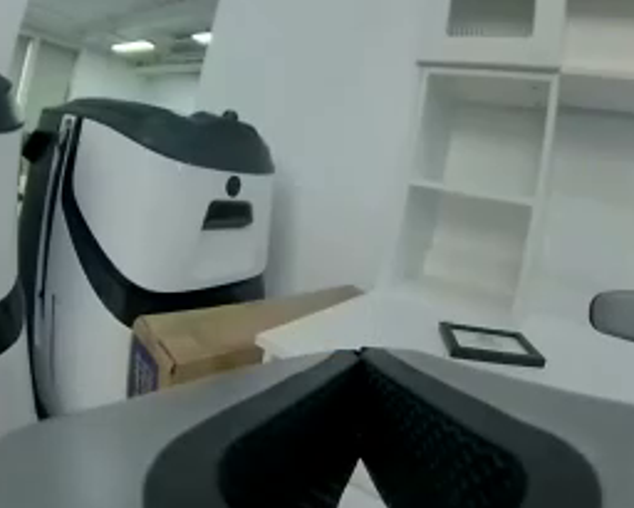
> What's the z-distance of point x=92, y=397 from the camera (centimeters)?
83.1 cm
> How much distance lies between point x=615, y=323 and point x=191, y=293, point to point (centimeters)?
85.9 cm
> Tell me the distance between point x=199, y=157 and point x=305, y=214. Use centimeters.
48.8 cm
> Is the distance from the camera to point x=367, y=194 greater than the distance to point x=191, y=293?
yep
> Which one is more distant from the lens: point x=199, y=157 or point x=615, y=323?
point x=199, y=157
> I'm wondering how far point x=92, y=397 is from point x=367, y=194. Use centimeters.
88.9 cm
